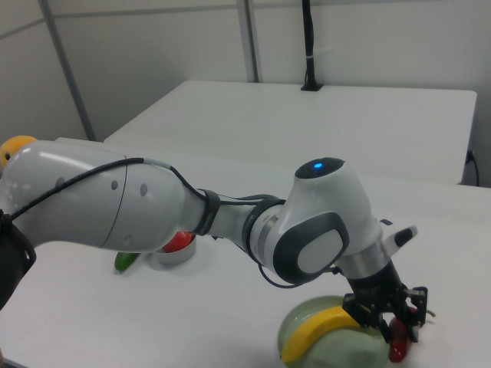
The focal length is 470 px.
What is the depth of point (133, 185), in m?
0.49
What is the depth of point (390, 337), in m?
0.79
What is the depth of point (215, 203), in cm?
66.4
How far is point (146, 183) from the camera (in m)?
0.50
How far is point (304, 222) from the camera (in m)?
0.61
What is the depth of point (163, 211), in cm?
50.6
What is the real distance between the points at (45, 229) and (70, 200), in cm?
4.2
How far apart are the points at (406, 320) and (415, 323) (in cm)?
1.8
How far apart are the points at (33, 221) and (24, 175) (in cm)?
4.7
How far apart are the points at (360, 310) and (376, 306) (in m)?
0.05
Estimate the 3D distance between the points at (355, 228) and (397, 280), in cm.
13.5
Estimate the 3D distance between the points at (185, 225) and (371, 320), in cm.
36.7
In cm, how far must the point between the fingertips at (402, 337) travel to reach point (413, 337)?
2.9
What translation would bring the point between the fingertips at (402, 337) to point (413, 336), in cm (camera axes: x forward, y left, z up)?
-2.7, -0.8, 1.1
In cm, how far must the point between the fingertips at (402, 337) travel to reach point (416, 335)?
3.1
